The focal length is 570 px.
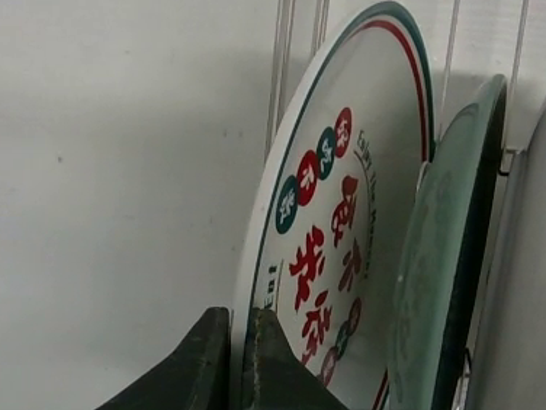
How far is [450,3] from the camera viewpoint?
0.28 metres

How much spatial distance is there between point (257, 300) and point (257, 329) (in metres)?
0.02

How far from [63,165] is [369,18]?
18.3 centimetres

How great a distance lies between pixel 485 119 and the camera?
166 mm

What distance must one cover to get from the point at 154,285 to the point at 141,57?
11.5cm

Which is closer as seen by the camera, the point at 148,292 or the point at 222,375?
the point at 222,375

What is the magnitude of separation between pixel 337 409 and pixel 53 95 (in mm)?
256

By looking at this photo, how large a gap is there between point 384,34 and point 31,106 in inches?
7.46

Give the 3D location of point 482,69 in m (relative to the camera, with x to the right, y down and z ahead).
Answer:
(0.100, -0.064, 0.279)

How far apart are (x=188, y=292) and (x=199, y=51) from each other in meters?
0.12

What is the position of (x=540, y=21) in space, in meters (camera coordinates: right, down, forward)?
(0.126, -0.086, 0.277)

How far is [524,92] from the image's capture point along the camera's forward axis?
278 mm

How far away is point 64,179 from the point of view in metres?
0.29

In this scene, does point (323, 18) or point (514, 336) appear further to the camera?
point (323, 18)

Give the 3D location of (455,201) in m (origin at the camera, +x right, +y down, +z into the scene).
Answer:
(0.049, -0.001, 0.154)

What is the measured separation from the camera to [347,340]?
0.715 ft

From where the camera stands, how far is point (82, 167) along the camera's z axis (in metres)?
0.29

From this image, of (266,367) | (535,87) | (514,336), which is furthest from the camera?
(535,87)

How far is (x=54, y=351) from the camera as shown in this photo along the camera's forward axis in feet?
0.98

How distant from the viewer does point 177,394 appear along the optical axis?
8.6cm

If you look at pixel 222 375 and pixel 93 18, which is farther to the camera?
pixel 93 18

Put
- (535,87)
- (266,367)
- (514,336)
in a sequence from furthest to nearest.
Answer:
(535,87) > (514,336) > (266,367)

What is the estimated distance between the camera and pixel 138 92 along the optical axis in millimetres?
289
